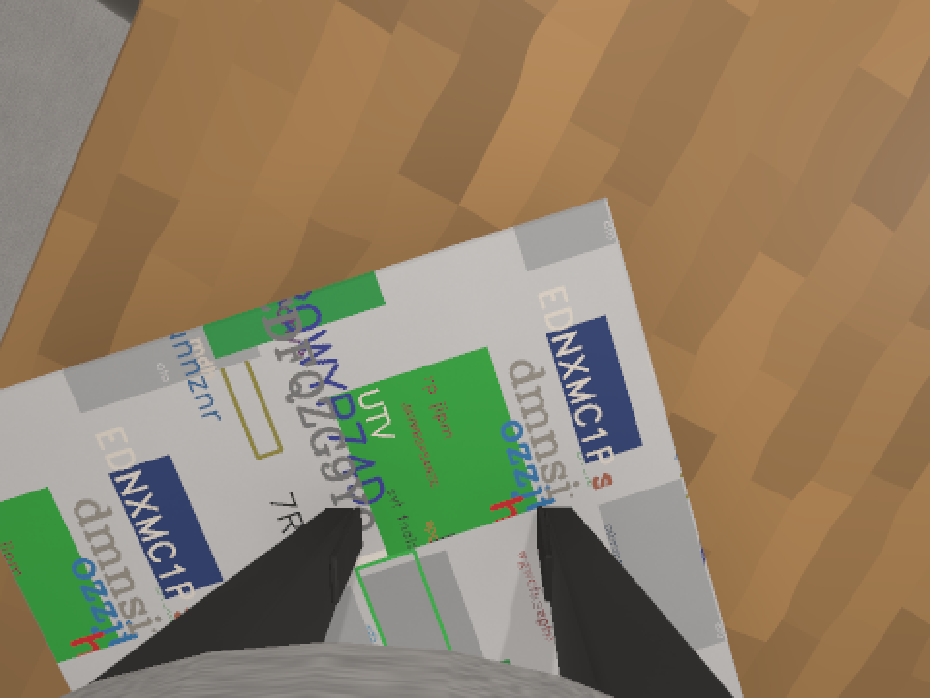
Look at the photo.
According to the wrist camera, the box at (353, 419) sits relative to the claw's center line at 1.0 inches up.
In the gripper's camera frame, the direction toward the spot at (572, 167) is up.
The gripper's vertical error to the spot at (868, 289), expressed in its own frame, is 2.1 inches up.
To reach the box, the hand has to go left.
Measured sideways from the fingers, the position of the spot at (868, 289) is 4.9 inches to the right.
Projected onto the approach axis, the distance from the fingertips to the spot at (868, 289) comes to 1.8 inches.
